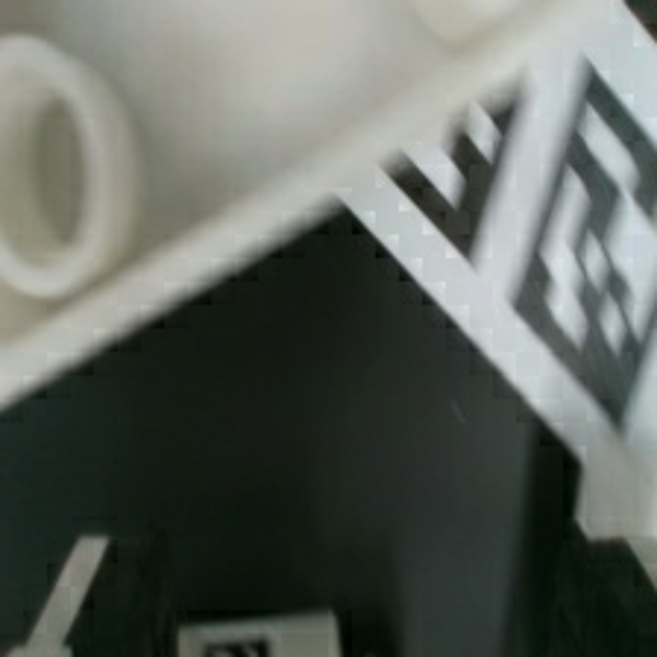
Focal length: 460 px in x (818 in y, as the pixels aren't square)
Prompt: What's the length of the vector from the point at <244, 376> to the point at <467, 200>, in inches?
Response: It comes to 3.0 in.

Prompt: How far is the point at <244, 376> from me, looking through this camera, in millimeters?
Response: About 146 mm.

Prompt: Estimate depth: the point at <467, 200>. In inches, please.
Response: Around 5.8 in.

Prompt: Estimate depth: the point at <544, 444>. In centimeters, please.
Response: 15.7 cm from the camera.

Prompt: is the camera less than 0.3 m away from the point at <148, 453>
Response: Yes.

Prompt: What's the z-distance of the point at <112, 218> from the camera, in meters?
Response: 0.125 m from the camera.

